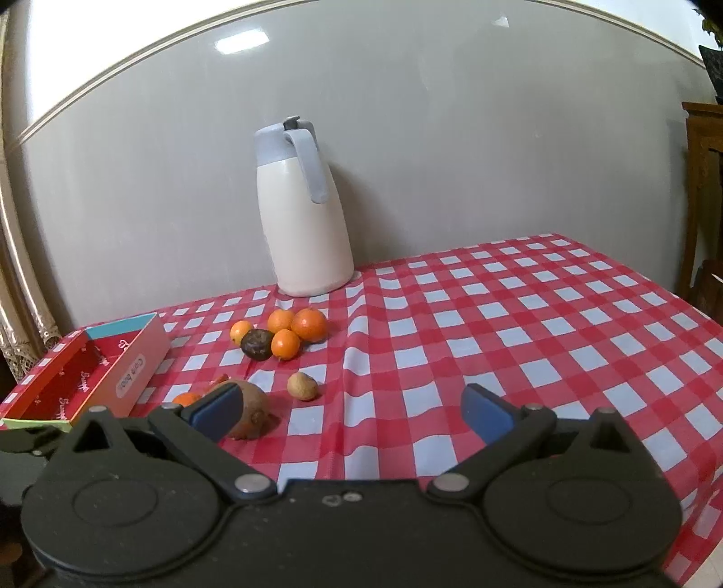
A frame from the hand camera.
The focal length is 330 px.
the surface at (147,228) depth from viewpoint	59 centimeters.
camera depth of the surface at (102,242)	59 centimeters.
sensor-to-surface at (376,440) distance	23 centimeters.
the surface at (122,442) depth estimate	6 centimeters.
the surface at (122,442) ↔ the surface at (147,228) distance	67 centimeters.
